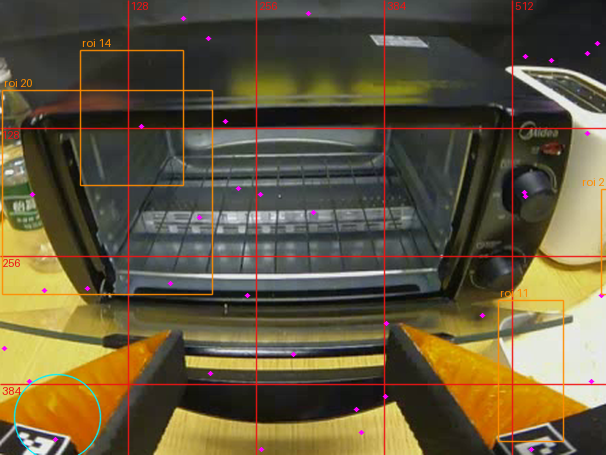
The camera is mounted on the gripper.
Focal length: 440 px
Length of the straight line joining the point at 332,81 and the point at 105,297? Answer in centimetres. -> 24.3 centimetres
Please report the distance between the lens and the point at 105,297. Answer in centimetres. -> 30.8 centimetres
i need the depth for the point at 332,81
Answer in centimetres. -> 24.5 centimetres
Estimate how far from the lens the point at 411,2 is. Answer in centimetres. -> 58.0 centimetres
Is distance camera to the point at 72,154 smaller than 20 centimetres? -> no
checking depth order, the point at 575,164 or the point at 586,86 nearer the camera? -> the point at 575,164
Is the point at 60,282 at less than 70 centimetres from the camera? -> yes
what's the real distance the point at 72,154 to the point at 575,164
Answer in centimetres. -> 37.1 centimetres
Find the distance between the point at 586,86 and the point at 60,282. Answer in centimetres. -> 56.9 centimetres
